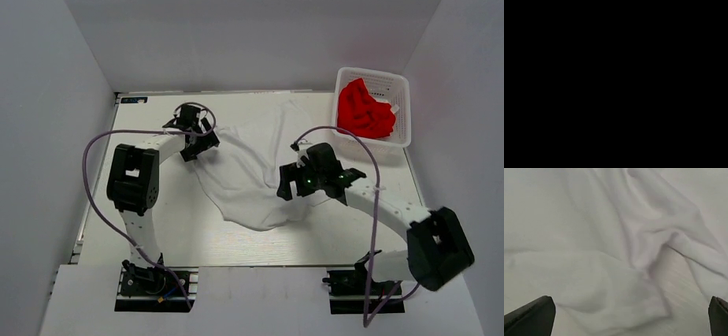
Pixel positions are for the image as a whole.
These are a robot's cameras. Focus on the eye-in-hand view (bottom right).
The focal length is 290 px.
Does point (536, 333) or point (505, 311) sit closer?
point (536, 333)

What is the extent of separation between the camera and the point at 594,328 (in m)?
0.28

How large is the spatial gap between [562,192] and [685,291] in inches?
6.08

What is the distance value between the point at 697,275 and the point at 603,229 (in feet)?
0.32

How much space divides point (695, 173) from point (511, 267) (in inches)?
8.28

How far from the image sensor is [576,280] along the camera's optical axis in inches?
11.35

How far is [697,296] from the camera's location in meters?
0.24

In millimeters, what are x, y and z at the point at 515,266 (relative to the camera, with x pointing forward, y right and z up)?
(315, -106, -16)

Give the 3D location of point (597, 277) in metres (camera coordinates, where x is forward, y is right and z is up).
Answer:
(0.280, -0.018, -0.025)

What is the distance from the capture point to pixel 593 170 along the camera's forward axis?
0.28 m

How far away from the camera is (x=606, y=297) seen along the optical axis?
27.6 cm

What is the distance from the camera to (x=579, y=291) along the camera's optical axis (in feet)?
0.94

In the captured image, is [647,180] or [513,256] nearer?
[647,180]

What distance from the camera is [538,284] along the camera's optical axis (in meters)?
0.30

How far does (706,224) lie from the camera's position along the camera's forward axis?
243 millimetres
